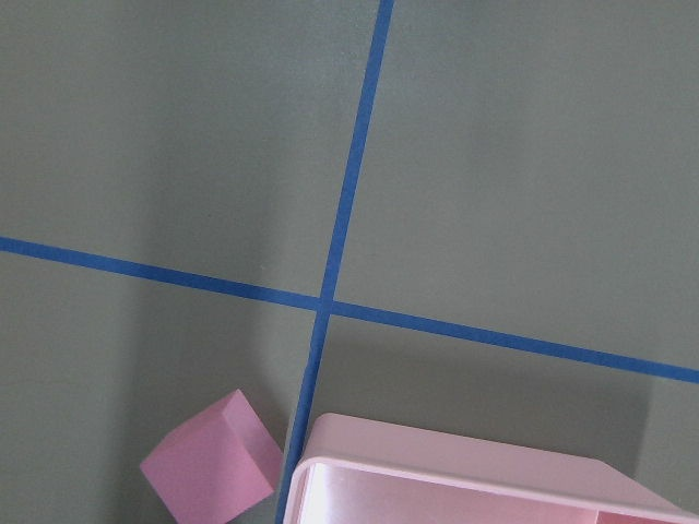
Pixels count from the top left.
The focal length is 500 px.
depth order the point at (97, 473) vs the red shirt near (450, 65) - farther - No red shirt visible
pink bin position in the image - (459, 480)
